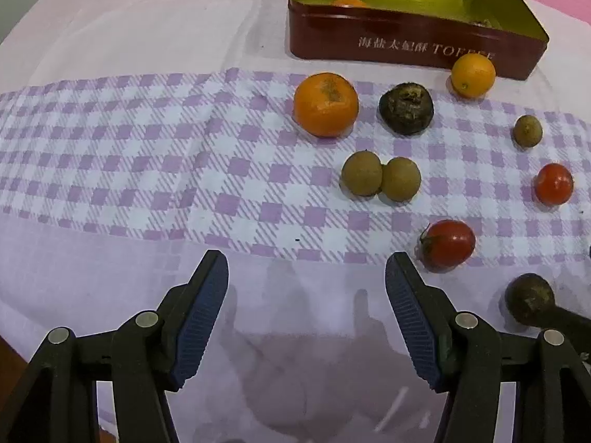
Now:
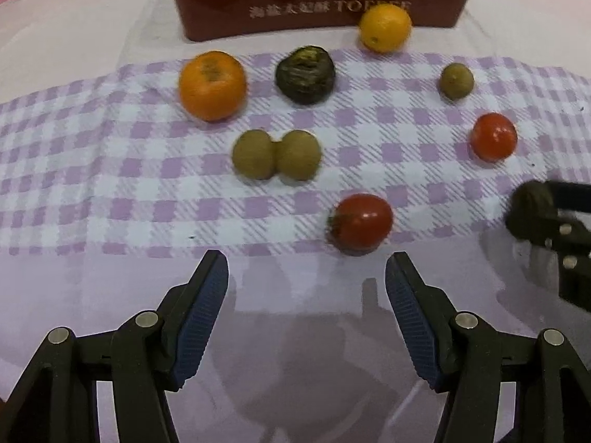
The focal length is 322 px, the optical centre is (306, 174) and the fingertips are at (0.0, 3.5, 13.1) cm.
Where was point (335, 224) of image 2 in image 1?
[428, 243]
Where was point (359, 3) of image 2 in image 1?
[453, 49]
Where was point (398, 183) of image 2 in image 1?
[476, 215]
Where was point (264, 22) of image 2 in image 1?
[368, 52]
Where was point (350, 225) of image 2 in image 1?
[441, 245]
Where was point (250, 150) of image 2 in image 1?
[362, 169]
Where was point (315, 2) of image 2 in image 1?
[417, 43]
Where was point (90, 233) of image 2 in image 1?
[191, 223]
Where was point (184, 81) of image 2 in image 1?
[301, 95]
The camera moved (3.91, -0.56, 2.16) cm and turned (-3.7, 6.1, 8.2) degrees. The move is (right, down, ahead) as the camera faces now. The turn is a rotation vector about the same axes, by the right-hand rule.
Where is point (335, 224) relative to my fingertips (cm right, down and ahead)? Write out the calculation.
Match in image 1: (428, 243)
Lens distortion: too large to triangulate
Depth by eye: about 14.4 cm
Right of the camera = (x - centre x) * depth / focal length = (335 - 306) * 14.4 / 322 = 1.3 cm
Down from the camera = (y - centre y) * depth / focal length = (224 - 174) * 14.4 / 322 = 2.2 cm
Offset = (right, down, depth) - fingertips = (1.3, 2.2, 14.4) - (0.0, 3.5, 13.1) = (1.3, -1.3, 1.3) cm
Would closing now pinch that exact spot? no
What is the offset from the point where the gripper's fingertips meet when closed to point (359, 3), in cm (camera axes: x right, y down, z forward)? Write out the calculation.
Match in image 1: (453, 49)
Lens distortion: too large to triangulate
Depth by eye: about 20.9 cm
Right of the camera: about 3.9 cm
Down from the camera: about -12.5 cm
Offset = (right, down, depth) - fingertips = (3.9, -12.5, 20.9) - (0.0, 3.5, 13.1) = (3.9, -16.0, 7.8) cm
Would closing now pinch that exact spot? no
